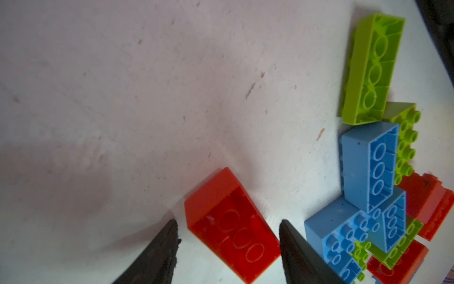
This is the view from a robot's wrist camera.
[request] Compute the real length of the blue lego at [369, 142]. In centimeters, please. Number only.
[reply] 6.7
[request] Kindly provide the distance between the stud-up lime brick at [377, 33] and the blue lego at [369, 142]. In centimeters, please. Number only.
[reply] 6.7
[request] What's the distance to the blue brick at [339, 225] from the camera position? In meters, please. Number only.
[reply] 0.131
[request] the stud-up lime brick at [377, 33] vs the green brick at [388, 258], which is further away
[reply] green brick
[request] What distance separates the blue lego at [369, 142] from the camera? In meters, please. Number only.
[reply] 0.108
